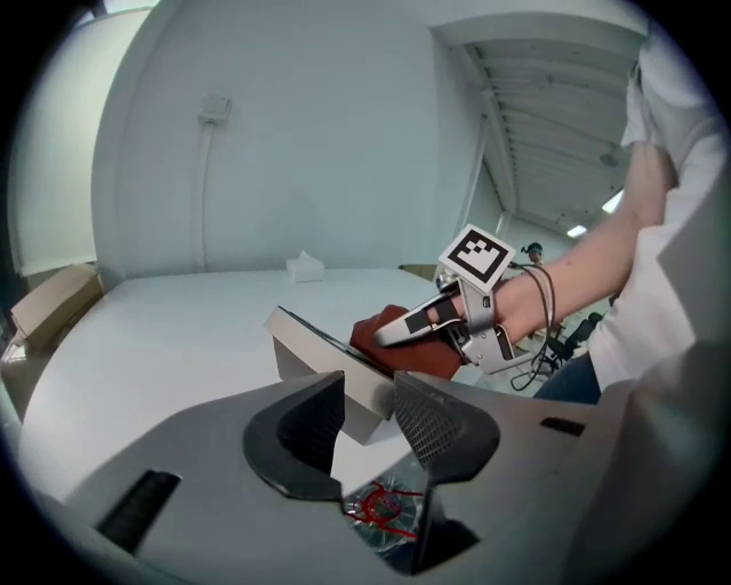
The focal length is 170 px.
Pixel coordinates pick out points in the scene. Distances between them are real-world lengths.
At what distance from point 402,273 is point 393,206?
0.39 metres

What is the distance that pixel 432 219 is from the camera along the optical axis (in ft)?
4.06

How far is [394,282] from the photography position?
2.250ft

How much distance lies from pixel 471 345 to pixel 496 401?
0.377 ft

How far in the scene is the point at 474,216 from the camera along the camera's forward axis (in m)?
2.41

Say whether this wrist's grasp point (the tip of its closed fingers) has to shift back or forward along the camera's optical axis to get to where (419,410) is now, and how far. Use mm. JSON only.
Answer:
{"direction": "back", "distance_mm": 25}

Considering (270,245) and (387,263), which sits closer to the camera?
(270,245)

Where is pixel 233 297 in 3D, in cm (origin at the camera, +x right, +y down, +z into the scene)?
(-32.2, 1.6, 34.9)

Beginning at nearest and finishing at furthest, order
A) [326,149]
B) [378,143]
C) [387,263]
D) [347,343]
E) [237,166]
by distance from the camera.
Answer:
[347,343]
[237,166]
[326,149]
[378,143]
[387,263]

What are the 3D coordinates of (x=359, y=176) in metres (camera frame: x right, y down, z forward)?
(-0.043, -0.501, 0.674)

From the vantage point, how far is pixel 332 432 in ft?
0.31

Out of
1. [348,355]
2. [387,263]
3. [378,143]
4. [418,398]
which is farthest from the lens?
[387,263]

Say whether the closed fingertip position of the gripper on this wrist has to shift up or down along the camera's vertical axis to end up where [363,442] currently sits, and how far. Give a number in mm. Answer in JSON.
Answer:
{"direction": "down", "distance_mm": 119}

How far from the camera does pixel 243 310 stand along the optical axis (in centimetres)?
32.3

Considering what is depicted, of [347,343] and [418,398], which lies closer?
[418,398]

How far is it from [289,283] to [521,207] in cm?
594.1

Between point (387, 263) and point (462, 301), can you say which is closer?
point (462, 301)

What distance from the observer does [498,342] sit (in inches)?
5.97

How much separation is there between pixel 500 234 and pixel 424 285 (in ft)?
17.59

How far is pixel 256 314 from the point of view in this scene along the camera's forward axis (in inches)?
12.70

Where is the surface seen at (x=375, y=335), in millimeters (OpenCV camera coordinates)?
(8, 58, 219)

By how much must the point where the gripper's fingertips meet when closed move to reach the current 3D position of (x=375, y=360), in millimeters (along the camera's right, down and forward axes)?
(0, 39, 108)

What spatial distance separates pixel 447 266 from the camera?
0.581 feet

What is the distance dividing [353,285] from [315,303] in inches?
7.00

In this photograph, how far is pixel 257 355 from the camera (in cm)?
23.8

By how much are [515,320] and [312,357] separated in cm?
21.0

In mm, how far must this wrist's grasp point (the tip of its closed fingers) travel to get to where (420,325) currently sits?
91
